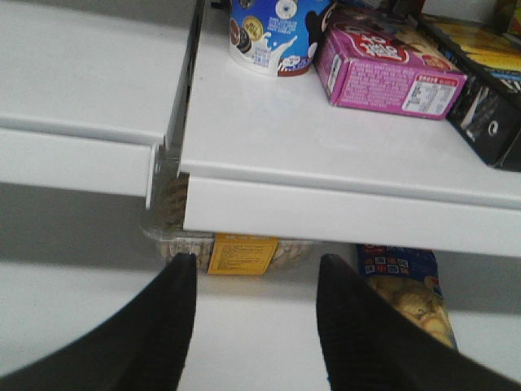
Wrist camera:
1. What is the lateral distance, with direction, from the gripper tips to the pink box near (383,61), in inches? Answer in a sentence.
Compared with the fingertips, the pink box near (383,61) sits off to the side by 3.2in right.
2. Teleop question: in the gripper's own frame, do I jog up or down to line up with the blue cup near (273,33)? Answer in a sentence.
In the end effector's frame, pointing straight at the blue cup near (273,33) requires the gripper to move up.
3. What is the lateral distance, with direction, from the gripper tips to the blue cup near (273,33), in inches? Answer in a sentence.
Compared with the fingertips, the blue cup near (273,33) sits off to the side by 0.4in right.
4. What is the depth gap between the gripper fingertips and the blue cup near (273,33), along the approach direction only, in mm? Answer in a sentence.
Ignoring sideways offset, the blue cup near (273,33) is ahead of the fingertips along the gripper's pointing direction by 199mm.
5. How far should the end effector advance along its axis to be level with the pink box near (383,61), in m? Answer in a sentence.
To be level with the pink box near (383,61), the gripper must still advance 0.173m.
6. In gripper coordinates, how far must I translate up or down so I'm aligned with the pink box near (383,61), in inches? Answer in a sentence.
In the end effector's frame, the vertical correction needed to align with the pink box near (383,61) is 2.0in up.
